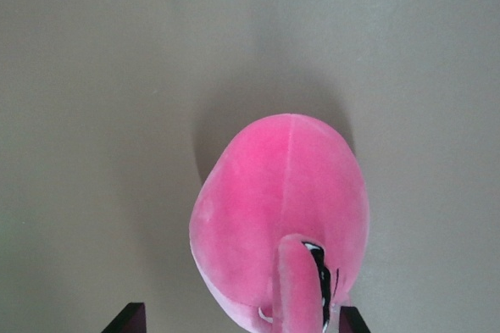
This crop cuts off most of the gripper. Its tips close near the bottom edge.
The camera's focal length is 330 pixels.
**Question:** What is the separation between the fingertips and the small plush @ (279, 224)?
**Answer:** About 2.5 inches

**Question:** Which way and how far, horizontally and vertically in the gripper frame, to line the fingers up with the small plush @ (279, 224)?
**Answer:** Right 0.8 inches; up 1.8 inches

